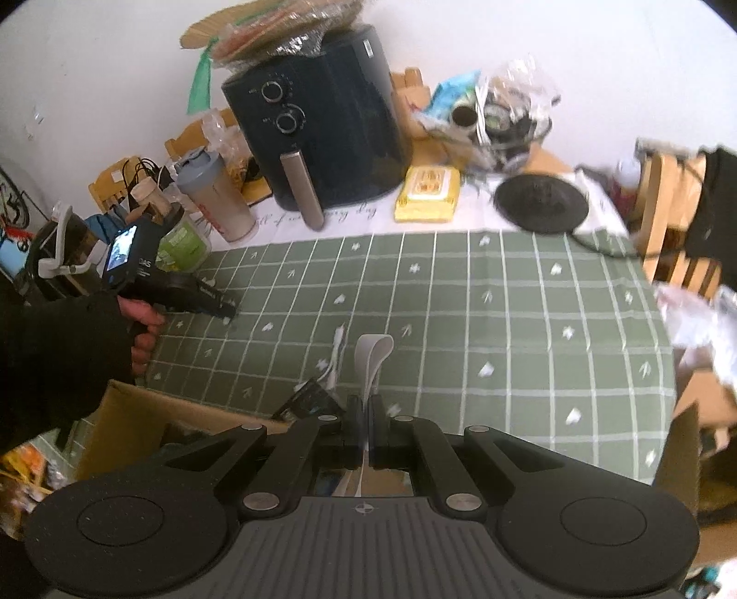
The spot at (433, 131) is at a depth of 44.3 cm.
Along the camera's viewing axis, the spot at (599, 389) is 30.0 cm out.
Between the spot at (597, 224) and the spot at (599, 389), the distance is 26.2 cm.
The image puts the spot at (131, 442) at a depth of 28.2 cm.
Of the spot at (597, 224) and the spot at (201, 186), the one with the larger depth is the spot at (201, 186).
The spot at (260, 127) has a depth from the camera of 45.7 cm.
The spot at (302, 116) is at a depth of 43.0 cm.
